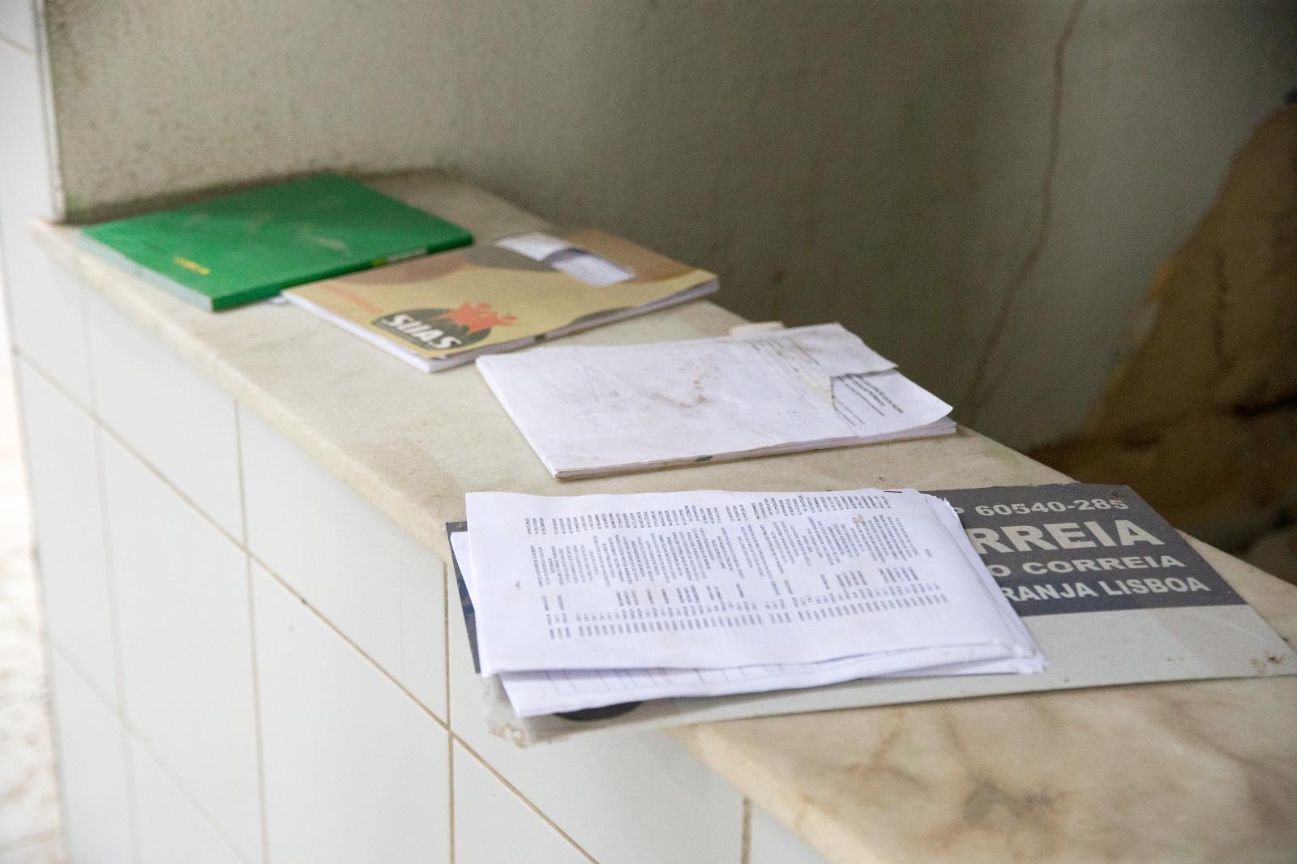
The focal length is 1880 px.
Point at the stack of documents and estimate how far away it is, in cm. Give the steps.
Pixel: (726, 593)
Edge pixels: (467, 588), (1012, 609)
Size in the image = sqrt((1012 - 467)^2 + (609 - 588)^2) = 545 px
Actual size: about 28.9 cm
Depth = focal length * actual size / size in the image = 1880 * 28.9 / 545 = 99.7 cm
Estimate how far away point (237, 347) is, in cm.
124.4
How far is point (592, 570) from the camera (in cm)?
100.9
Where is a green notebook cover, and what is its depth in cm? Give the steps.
Pixel: (269, 240)
Edge pixels: (90, 248), (467, 233)
Size in the image = sqrt((467 - 90)^2 + (248 - 233)^2) = 377 px
Actual size: about 27.7 cm
Depth = focal length * actual size / size in the image = 1880 * 27.7 / 377 = 138.1 cm
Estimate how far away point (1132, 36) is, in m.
2.01
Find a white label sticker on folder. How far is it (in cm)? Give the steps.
Pixel: (568, 258)
Edge pixels: (497, 240), (633, 278)
Size in the image = sqrt((633 - 497)^2 + (278 - 240)^2) = 141 px
Actual size: about 10.6 cm
Depth = focal length * actual size / size in the image = 1880 * 10.6 / 141 = 141.3 cm
